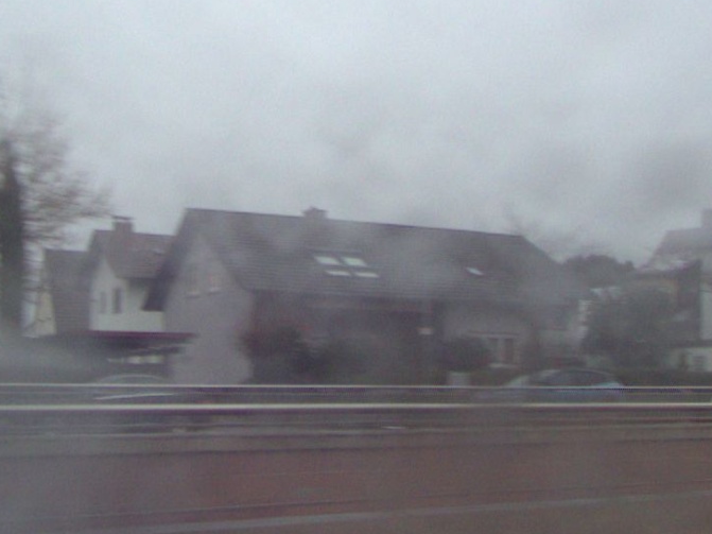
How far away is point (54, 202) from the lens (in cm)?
2696

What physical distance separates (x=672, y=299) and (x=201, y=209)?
75.5 feet

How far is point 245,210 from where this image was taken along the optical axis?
45.2 metres

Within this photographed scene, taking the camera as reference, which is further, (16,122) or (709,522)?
(16,122)

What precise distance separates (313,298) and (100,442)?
123 ft

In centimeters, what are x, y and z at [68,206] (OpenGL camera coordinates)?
(-728, 148, -2586)

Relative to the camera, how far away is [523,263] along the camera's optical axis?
21.5 m

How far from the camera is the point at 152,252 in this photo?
185 ft

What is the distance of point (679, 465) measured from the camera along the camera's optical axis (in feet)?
27.0

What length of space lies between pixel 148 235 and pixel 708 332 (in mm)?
29385

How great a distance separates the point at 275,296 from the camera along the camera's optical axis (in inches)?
1450

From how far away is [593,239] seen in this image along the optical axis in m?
21.6

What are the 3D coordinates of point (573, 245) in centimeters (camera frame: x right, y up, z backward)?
(418, 36, -2118)

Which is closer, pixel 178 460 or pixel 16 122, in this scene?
pixel 178 460

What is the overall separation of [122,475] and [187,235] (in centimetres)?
4338

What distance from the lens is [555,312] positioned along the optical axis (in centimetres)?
4794

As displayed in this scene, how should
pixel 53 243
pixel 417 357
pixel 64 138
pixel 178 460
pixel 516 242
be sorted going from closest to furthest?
pixel 178 460 → pixel 516 242 → pixel 64 138 → pixel 53 243 → pixel 417 357

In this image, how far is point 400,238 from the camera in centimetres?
4745

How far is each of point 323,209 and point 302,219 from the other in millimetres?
2537

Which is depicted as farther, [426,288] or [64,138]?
[426,288]

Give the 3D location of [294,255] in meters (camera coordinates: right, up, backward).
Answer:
(-2.55, 0.43, -42.16)

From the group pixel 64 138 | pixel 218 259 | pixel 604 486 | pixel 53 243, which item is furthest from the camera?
pixel 218 259

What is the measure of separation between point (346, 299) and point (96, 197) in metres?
15.5
